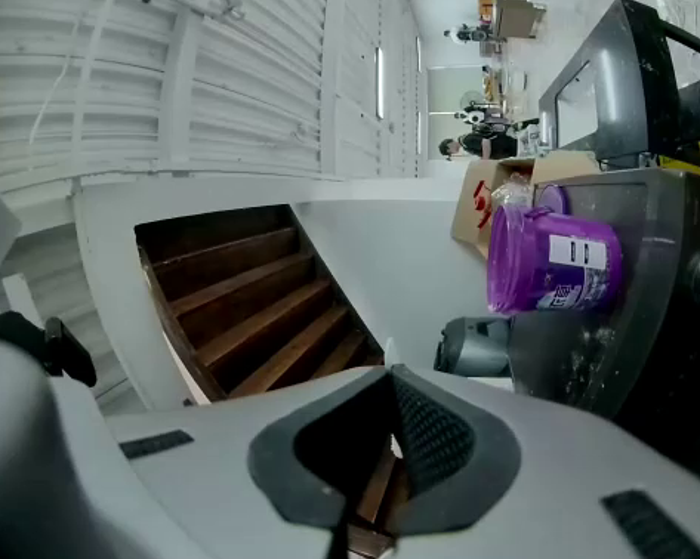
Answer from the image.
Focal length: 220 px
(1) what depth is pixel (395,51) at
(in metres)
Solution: 3.04
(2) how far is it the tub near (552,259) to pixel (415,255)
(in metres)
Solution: 1.49
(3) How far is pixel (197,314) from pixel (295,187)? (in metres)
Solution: 1.22
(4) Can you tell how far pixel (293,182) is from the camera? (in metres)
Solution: 1.76
